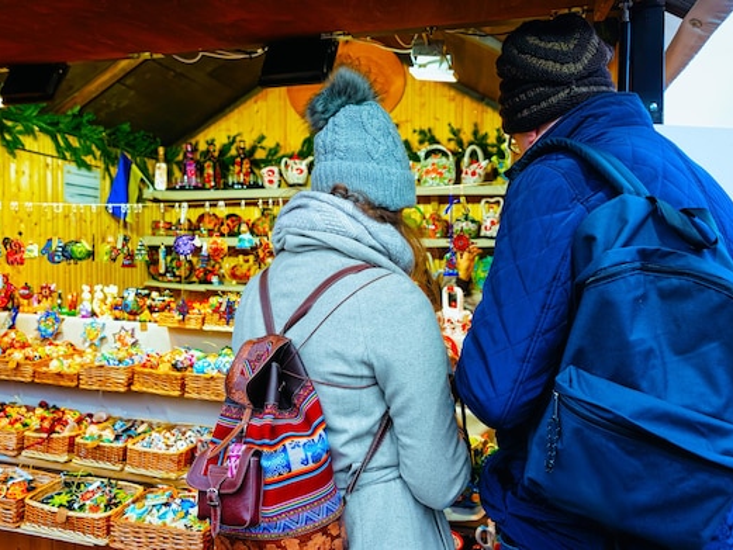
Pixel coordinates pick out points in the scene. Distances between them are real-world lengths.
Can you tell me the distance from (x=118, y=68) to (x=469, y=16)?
143 inches

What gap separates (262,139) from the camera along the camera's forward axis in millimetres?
5867

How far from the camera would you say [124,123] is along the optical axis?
5.41m

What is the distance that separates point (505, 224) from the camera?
3.01 feet

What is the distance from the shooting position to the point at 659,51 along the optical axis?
161 centimetres

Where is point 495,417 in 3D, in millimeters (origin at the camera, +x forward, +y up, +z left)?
(837, -205, -186)

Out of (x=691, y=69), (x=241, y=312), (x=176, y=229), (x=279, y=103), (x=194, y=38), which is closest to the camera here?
(x=241, y=312)

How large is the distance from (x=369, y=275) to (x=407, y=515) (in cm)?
46

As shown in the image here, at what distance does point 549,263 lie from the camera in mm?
826

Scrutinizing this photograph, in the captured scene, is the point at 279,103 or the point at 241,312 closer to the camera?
the point at 241,312

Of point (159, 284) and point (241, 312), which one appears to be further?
point (159, 284)

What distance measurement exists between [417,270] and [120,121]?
16.4ft

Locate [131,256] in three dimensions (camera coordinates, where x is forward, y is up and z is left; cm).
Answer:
(408, 13, 169)

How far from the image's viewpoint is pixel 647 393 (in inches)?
28.9

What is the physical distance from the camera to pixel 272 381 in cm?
101

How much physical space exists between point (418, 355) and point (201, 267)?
14.0 ft

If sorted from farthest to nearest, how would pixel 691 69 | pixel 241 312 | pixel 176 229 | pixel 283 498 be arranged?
pixel 176 229
pixel 691 69
pixel 241 312
pixel 283 498

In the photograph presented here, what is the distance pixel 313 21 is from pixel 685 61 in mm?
1567

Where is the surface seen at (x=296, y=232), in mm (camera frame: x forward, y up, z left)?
(1130, 83, 139)

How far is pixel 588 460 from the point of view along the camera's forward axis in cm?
75

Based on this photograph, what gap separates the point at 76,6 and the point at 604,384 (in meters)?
2.15

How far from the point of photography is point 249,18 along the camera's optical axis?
2.11 meters

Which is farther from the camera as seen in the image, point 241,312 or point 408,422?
point 241,312
